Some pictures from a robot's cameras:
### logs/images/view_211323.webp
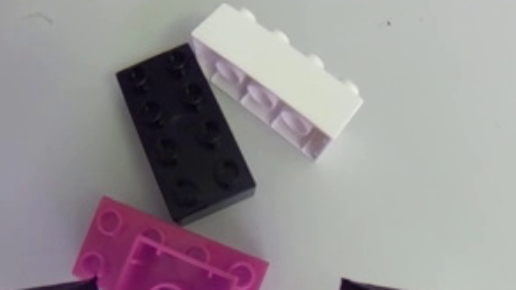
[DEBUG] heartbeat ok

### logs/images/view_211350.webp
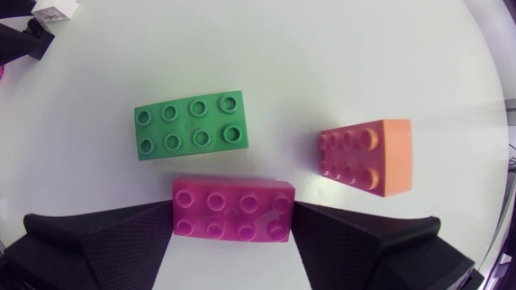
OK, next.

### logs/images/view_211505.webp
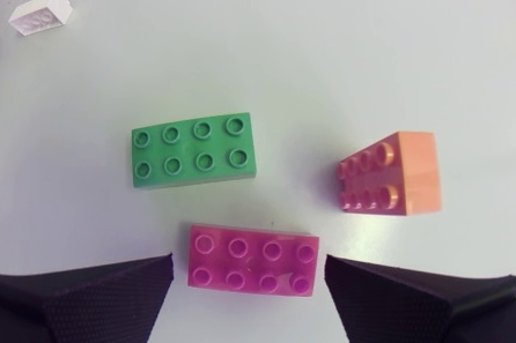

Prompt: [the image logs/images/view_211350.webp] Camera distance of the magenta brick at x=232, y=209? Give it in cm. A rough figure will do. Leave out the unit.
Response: 10

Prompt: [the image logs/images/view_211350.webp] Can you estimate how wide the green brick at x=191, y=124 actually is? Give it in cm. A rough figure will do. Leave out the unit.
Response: 3

